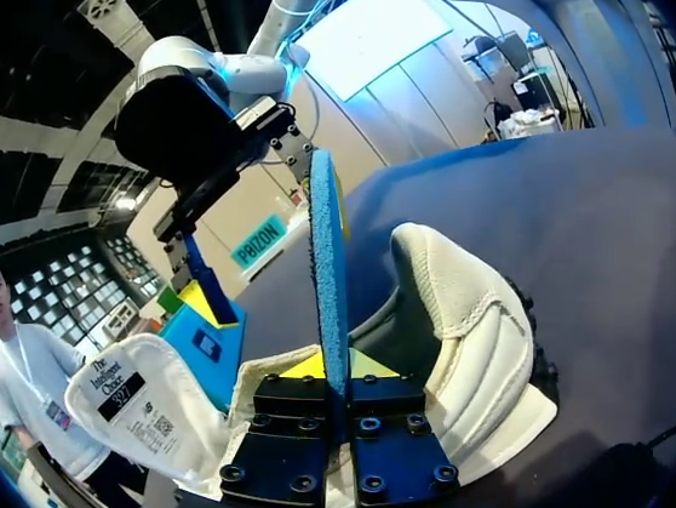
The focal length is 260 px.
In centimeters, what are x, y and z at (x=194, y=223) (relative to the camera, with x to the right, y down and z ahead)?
(-10.9, -2.3, 17.2)

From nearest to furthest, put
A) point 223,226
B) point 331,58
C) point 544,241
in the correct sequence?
point 544,241, point 331,58, point 223,226

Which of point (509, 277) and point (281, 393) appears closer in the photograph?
point (281, 393)

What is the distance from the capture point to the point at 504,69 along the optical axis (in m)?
1.640

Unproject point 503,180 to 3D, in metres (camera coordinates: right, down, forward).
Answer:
(0.228, -0.102, 0.291)

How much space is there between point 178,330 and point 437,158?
64.4 centimetres

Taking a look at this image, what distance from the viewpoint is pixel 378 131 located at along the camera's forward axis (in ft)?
6.600

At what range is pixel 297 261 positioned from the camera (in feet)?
2.319

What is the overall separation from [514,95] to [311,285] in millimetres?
2710

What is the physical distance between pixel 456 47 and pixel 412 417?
3.226 meters

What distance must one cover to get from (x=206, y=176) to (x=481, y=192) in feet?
1.094

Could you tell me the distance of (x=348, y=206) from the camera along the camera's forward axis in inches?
31.41

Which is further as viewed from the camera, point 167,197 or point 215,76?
point 167,197

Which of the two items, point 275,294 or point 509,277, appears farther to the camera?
point 275,294

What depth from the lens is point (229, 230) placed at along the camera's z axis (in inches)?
85.56

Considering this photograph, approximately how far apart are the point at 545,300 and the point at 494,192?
198 mm

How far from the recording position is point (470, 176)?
37.0cm

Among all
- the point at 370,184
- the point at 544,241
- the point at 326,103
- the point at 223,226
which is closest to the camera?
the point at 544,241

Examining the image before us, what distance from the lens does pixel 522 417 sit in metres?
0.079

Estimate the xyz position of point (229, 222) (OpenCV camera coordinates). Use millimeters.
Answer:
(-977, -282, 2156)

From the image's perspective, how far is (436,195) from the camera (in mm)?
407

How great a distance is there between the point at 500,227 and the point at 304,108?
2.047 meters

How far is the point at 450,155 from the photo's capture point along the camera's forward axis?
517 millimetres
